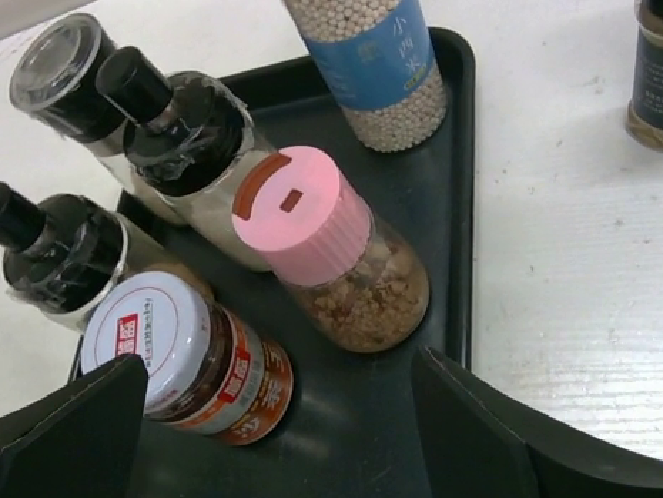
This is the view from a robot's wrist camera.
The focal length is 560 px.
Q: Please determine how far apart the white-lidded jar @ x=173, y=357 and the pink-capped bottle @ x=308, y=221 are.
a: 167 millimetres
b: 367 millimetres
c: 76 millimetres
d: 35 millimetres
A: c
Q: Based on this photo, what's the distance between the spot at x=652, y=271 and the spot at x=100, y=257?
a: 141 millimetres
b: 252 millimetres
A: b
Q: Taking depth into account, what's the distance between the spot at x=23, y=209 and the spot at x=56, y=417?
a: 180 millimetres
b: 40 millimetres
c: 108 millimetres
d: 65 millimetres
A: a
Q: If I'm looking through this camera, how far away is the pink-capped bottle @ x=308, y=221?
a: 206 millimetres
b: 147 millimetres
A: a
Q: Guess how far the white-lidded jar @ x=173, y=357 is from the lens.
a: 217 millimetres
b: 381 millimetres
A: a
